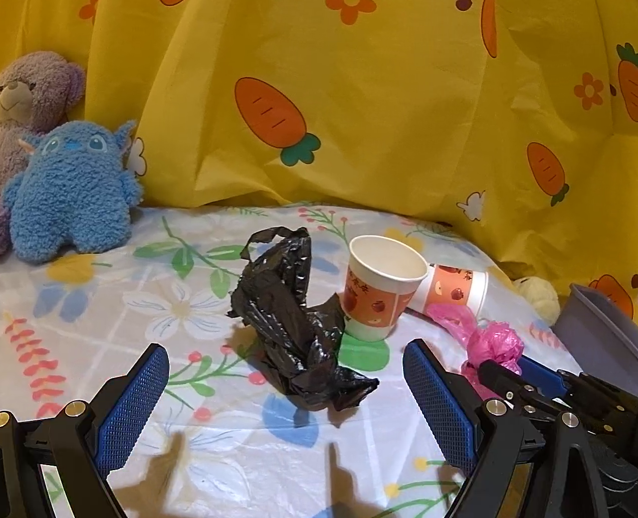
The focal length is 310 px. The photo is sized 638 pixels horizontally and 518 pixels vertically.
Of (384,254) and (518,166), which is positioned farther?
(518,166)

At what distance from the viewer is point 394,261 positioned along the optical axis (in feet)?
0.87

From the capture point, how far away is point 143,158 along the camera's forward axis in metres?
0.34

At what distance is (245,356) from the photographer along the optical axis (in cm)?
22.9

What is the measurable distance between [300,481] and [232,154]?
407 mm

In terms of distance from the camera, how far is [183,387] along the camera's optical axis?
0.618 ft

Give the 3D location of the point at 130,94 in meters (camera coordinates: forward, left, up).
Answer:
(0.325, 0.261, 0.240)

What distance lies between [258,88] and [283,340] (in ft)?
1.19

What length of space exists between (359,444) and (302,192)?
15.28 inches

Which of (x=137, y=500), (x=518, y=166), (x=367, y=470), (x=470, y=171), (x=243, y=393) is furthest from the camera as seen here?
(x=518, y=166)

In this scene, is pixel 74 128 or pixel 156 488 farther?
pixel 74 128

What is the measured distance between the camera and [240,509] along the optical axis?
125mm

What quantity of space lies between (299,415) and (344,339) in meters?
0.09

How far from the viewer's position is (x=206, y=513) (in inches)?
4.57

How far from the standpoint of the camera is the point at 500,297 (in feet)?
1.22

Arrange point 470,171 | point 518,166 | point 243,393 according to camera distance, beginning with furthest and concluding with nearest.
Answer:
point 518,166
point 470,171
point 243,393

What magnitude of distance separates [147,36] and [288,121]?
0.827 feet

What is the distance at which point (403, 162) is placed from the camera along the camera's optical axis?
1.397 feet

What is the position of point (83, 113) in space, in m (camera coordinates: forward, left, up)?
(0.344, 0.379, 0.247)

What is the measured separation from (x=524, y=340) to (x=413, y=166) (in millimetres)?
289

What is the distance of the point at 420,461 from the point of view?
17.0 cm

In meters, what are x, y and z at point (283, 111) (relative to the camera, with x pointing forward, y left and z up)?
(0.415, 0.049, 0.222)

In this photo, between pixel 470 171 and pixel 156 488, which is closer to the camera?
pixel 156 488
